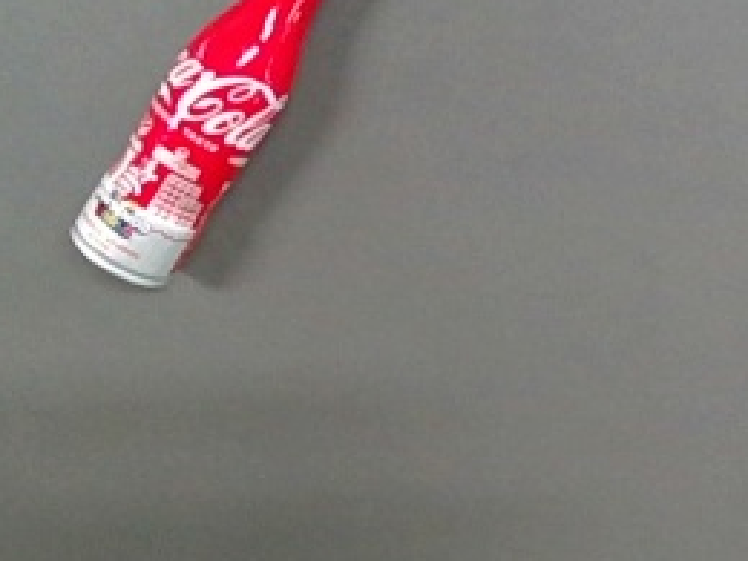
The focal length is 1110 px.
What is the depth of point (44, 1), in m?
0.547
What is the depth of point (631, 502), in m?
0.587
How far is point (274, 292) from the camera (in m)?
0.571
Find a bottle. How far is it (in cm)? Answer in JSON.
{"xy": [145, 217], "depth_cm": 51.4}
